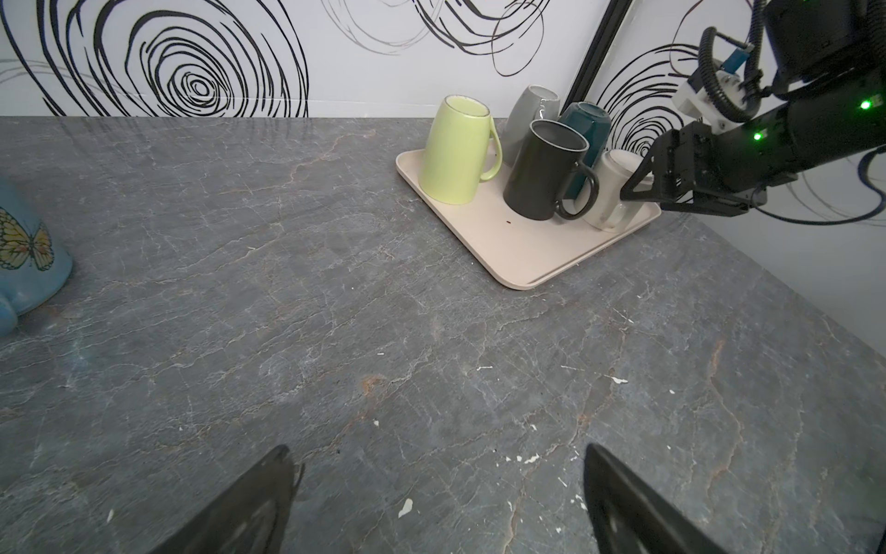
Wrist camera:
Query: Which thirds line would the white mug seen at (610,214) have to cross the centre of the frame to reach: left or right?
Result: left
Query: Which side border of the image, left or right, has more space between it and the white mug seen at (610,214)?
Result: left
